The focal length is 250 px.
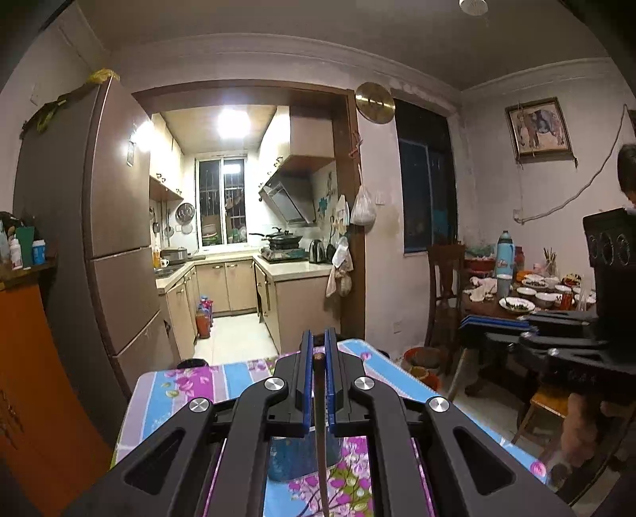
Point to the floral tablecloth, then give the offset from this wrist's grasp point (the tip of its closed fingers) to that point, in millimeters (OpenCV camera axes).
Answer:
(179, 394), offset (-367, 293, 388)

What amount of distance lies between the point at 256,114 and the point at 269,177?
702 mm

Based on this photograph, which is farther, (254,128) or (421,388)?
(254,128)

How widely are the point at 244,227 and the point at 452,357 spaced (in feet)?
10.374

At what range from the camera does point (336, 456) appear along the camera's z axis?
1.113 ft

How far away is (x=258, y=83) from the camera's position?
1183 mm

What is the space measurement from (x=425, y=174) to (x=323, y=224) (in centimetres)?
102.1

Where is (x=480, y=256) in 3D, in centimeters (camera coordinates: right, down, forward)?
(141.7, -13.0, 178.2)

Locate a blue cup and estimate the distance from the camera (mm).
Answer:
[294, 457], 297 mm

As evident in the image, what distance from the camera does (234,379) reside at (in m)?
0.612

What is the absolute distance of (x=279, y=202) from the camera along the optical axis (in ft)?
8.844

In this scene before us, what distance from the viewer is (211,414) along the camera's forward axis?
0.211 feet

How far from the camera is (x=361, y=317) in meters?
1.720

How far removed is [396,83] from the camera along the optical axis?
151.1 centimetres

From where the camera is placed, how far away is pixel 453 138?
190.1 centimetres

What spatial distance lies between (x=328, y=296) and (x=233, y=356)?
1102 mm

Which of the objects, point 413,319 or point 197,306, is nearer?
point 413,319

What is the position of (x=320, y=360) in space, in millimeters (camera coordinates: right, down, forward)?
(1, 39, 102)

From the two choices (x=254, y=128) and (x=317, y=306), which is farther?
(x=254, y=128)

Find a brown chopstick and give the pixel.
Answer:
(320,430)
